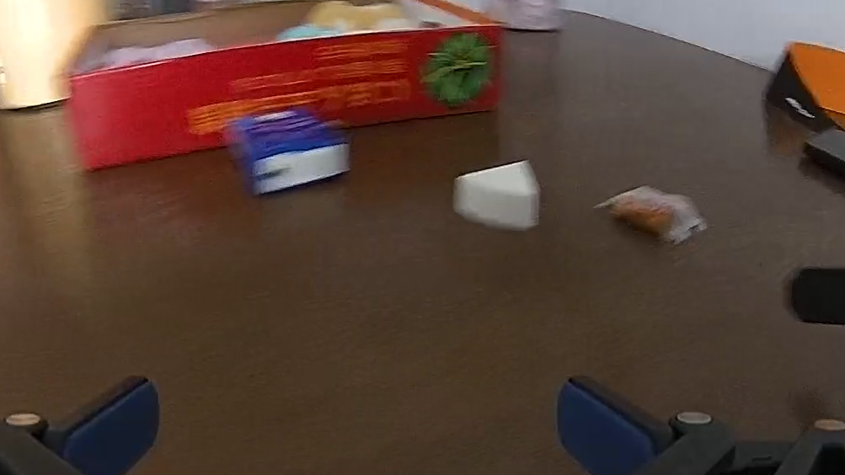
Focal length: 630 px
Input: The white sponge wedge @ (492, 197) or the red cardboard box @ (441, 67): which one is farther away from the camera?
(A) the white sponge wedge
(B) the red cardboard box
Output: (B) the red cardboard box
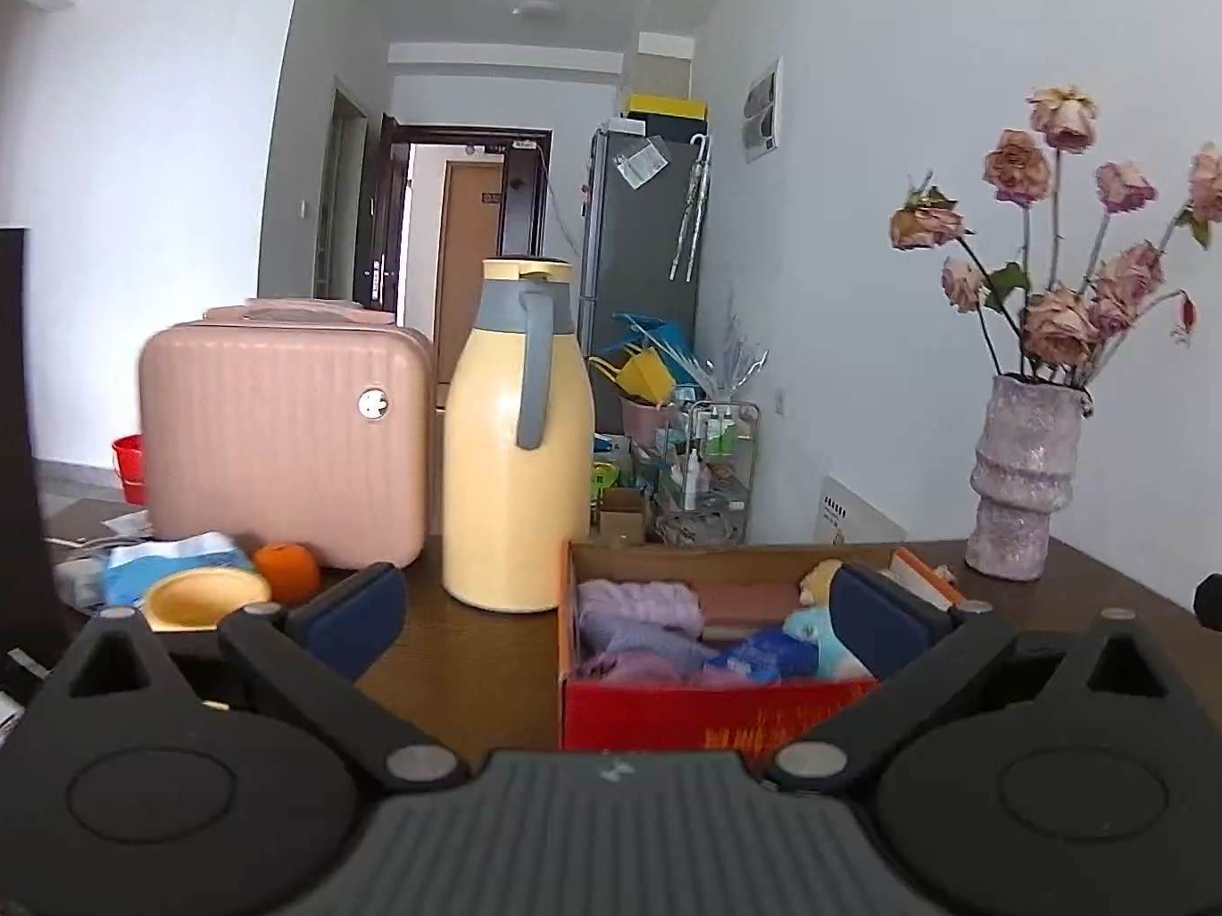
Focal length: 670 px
Input: The box @ (760, 719) or the yellow thermos jug @ (522, 400): which one is farther away from the camera?
(A) the yellow thermos jug
(B) the box
Output: (A) the yellow thermos jug
